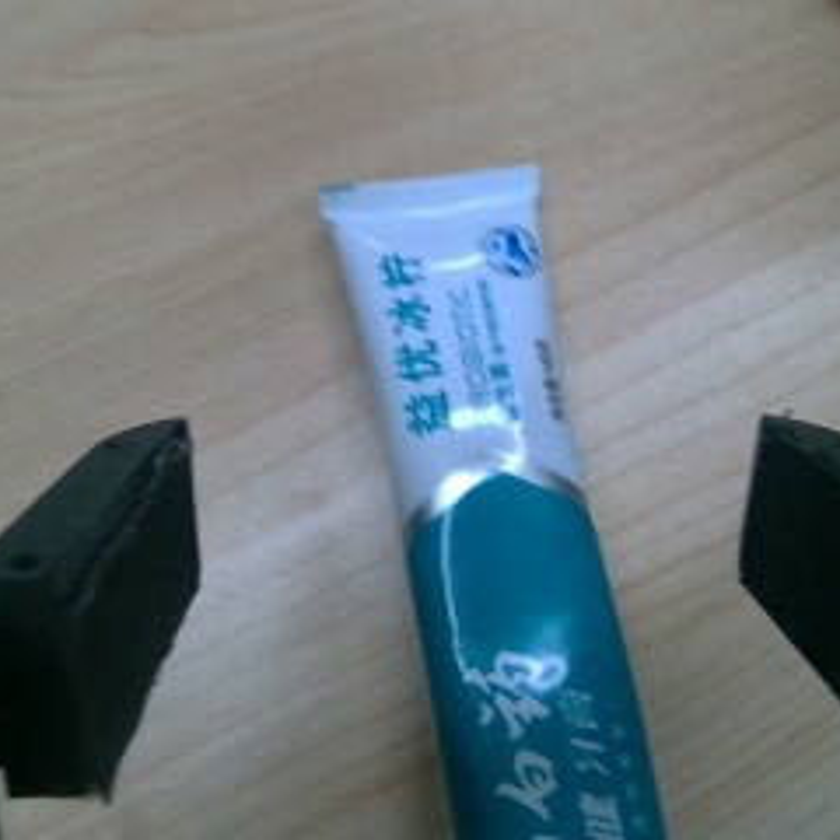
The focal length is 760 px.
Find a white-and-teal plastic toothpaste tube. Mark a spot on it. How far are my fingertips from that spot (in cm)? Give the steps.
Where the fingertips would meet: at (457, 463), depth: about 11.2 cm
White-and-teal plastic toothpaste tube: at (544, 757), depth: about 11.5 cm
Forward = object depth - fingertip depth = 11.5 - 11.2 = 0.3 cm
Right of the fingertips: about 1.4 cm
Down from the fingertips: about 4.5 cm
Straight-line distance = sqrt(forward^2 + right^2 + down^2) = sqrt(0.3^2 + 1.4^2 + 4.5^2) = 4.7 cm
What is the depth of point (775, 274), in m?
0.155
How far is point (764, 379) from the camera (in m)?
0.149
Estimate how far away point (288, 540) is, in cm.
14.9
